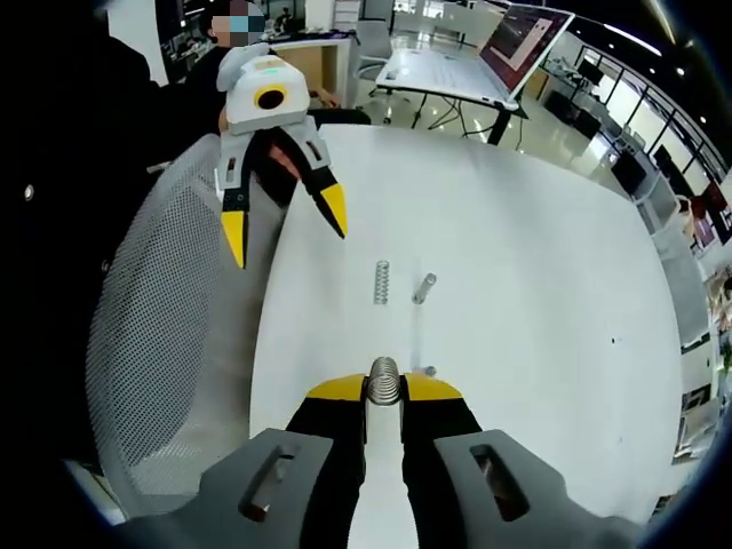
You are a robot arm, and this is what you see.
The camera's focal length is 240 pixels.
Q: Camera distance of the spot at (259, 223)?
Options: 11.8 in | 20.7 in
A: 11.8 in
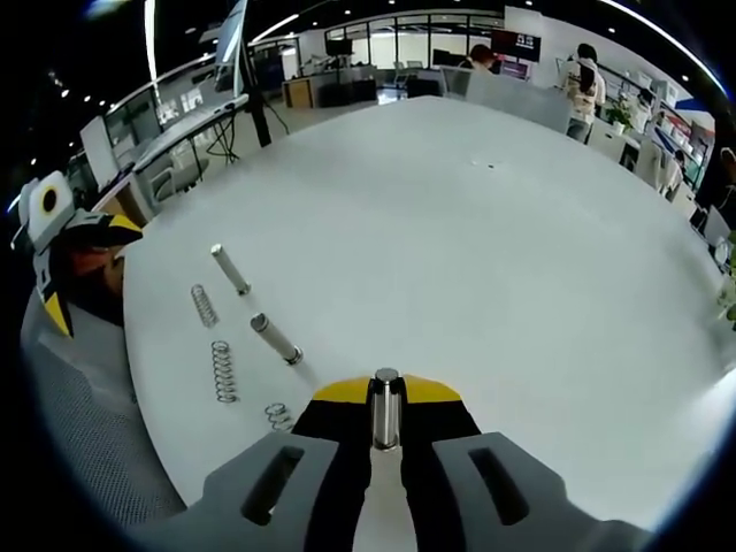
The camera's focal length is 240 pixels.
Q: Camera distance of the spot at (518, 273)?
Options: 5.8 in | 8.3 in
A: 8.3 in
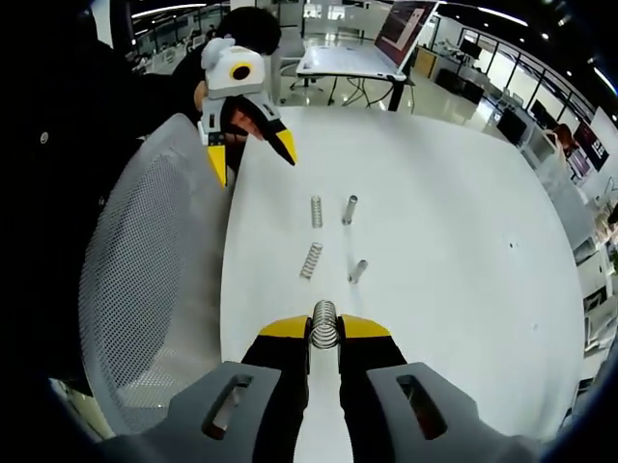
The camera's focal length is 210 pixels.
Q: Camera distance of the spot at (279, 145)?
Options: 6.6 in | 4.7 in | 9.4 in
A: 9.4 in
